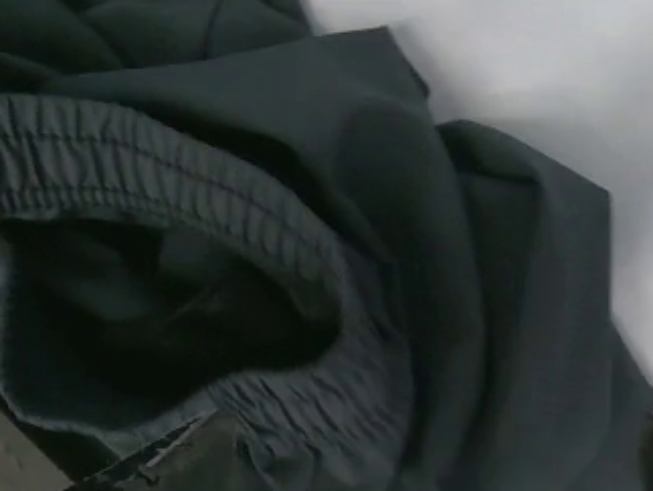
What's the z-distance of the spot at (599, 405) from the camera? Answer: 8.7 inches
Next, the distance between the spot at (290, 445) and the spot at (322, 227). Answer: 2.4 inches
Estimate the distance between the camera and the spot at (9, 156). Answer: 8.4 inches
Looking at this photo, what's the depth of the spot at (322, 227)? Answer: 8.2 inches
